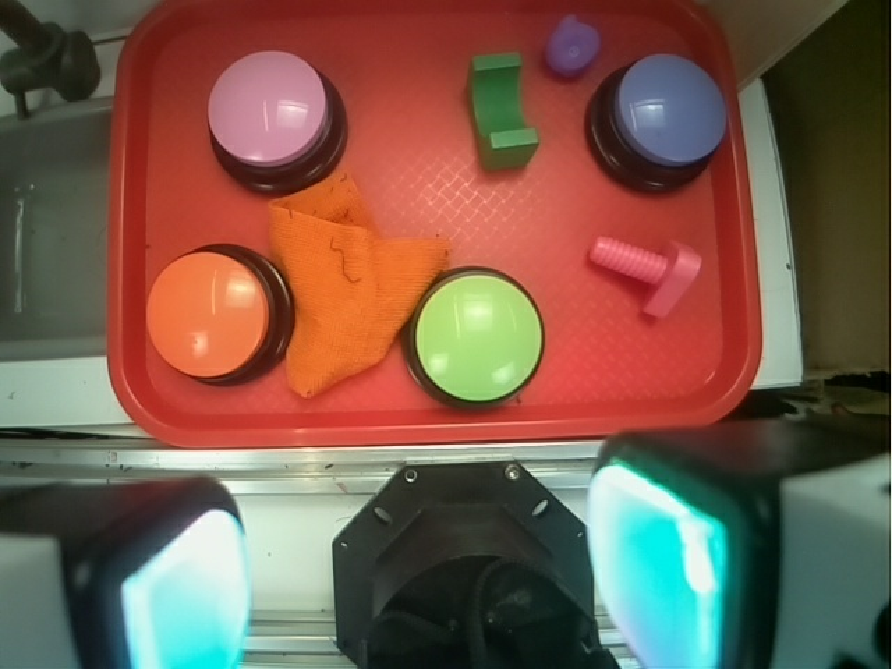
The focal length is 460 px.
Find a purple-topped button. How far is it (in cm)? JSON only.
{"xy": [658, 120], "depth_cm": 26.6}
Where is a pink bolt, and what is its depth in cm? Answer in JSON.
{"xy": [644, 266], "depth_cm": 27.7}
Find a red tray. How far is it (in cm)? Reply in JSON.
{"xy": [418, 404], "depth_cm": 29.0}
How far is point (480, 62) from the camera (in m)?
0.270
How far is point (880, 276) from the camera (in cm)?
24.8
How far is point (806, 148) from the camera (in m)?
0.290
